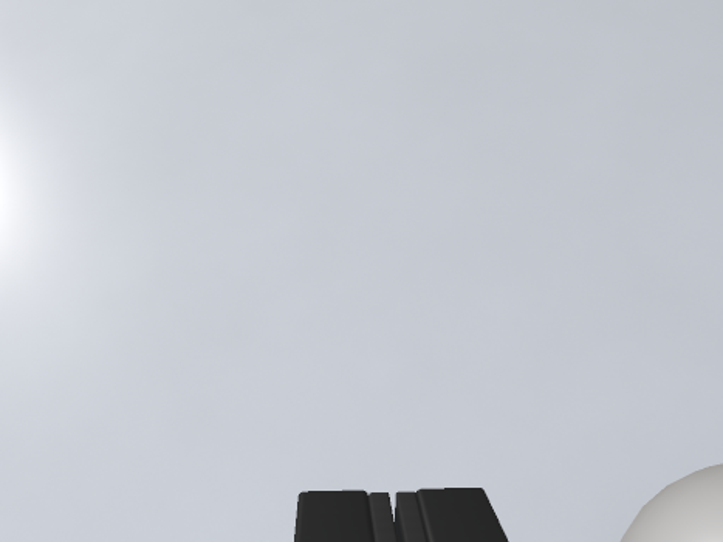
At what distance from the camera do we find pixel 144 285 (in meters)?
0.28

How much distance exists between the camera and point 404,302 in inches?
10.22

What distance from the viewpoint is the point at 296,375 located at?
250 millimetres

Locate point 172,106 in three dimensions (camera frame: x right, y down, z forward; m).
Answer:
(-0.074, -0.065, 0.319)

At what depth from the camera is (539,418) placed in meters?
0.23

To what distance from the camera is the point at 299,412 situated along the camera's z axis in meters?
0.24

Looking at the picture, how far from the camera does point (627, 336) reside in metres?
0.24

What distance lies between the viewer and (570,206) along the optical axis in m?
0.27

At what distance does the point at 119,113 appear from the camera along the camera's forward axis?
0.32 metres

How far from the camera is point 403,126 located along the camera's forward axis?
0.30m
